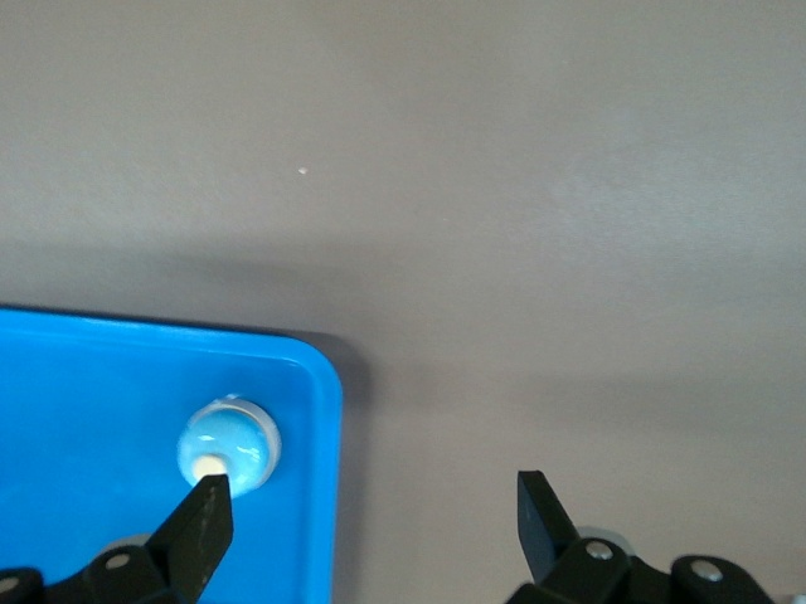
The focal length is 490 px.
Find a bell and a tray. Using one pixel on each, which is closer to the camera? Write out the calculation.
Bell: pixel (227, 446), depth ≈ 30.6 cm
Tray: pixel (113, 414), depth ≈ 34.5 cm
Comparison: 30.6 < 34.5
Closer to the camera: bell
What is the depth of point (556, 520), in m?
0.118
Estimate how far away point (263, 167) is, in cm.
31.5
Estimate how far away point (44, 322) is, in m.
0.309
